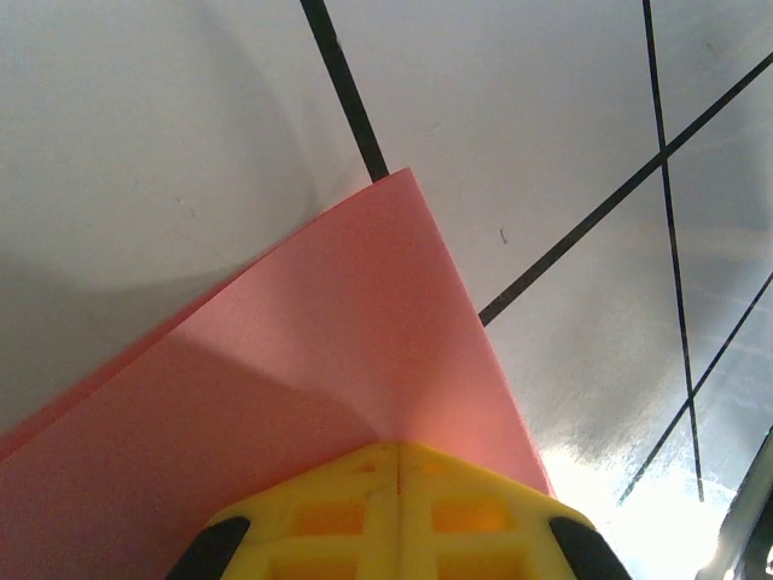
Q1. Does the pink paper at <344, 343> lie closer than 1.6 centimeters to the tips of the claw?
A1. no

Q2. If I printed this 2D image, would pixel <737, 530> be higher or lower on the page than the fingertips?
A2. lower

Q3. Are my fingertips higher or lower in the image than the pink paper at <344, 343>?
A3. lower

